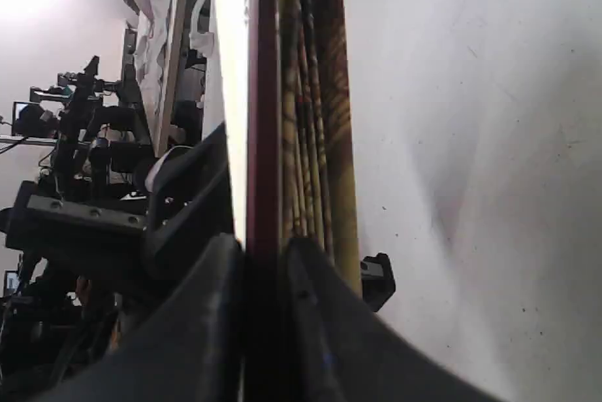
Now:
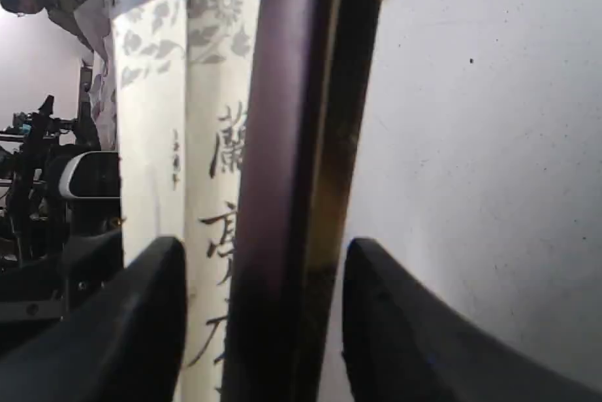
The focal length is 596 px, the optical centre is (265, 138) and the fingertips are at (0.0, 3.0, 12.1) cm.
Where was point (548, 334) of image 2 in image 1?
out of view
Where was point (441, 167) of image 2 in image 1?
[600, 145]
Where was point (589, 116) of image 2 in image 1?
out of view
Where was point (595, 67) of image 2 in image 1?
out of view
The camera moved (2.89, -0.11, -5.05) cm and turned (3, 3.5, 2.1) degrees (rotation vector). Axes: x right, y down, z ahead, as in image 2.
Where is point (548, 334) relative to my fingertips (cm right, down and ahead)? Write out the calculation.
In image 1: out of view, so can't triangulate
Depth by eye: about 21.7 cm
Right of the camera = (x - centre x) * depth / focal length = (548 - 265) * 21.7 / 596 = 10.3 cm
Down from the camera = (y - centre y) * depth / focal length = (334 - 138) * 21.7 / 596 = 7.1 cm
Offset = (right, down, depth) - fingertips = (10.3, 7.1, 21.7) - (0.0, 3.0, 12.1) = (10.3, 4.1, 9.6) cm
Between the fingers? no
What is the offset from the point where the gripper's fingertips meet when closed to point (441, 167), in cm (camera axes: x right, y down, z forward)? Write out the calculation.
In image 1: (600, 145)
Lens distortion: small
With the camera's turn undone = (600, 145) rotated by (-3, -3.5, -2.1) degrees = (555, 164)
Parallax in x = 555 - 441 = 114 px
Pixels from centre = 555 - 265 = 290 px
Depth = (focal length * move right - pixels from centre * move ahead) / parallax = (596 * 2.89 - 290 * (-5.05)) / 114 = (1722.44 - (-1464.5)) / 114 = 3186.94 / 114 = 28.0 cm
Right of the camera = (x - centre x) * depth / focal length = (441 - 265) * 28.0 / 596 = 8.3 cm
Down from the camera = (y - centre y) * depth / focal length = (167 - 138) * 28.0 / 596 = 1.4 cm
Offset = (right, down, depth) - fingertips = (8.3, 1.4, 28.0) - (0.0, 3.0, 12.1) = (8.3, -1.6, 15.9) cm
Between the fingers? no
